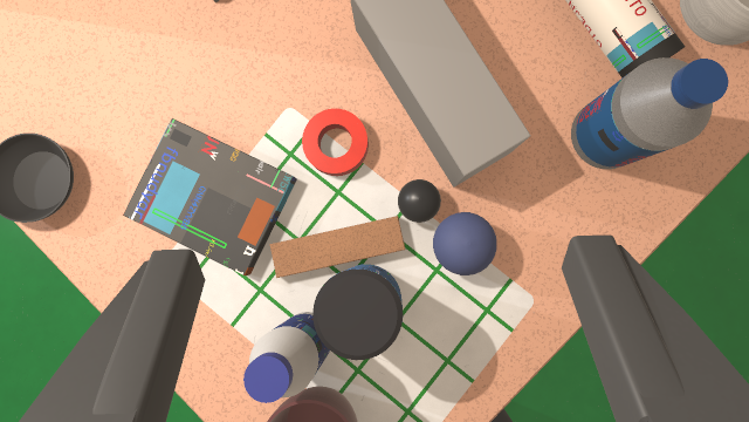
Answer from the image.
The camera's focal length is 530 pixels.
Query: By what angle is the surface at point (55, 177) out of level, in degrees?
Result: 0 deg
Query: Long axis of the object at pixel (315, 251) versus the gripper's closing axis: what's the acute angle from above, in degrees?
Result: 10 deg
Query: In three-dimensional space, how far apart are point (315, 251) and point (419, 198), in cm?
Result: 11 cm
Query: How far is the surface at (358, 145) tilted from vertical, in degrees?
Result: 89 deg
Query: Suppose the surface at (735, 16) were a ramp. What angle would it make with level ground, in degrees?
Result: 88 deg
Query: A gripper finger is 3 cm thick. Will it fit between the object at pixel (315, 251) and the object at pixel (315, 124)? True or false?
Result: True
